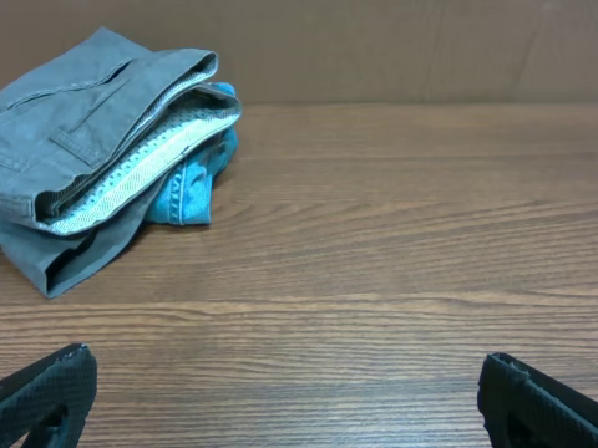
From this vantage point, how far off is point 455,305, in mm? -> I'd estimate 314 mm.
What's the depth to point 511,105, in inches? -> 24.6 in from the camera.
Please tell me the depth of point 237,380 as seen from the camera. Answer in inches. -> That's 10.3 in.
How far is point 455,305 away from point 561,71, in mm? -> Somewhere around 505 mm.
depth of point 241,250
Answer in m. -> Its depth is about 0.356 m.
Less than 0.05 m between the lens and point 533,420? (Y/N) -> N
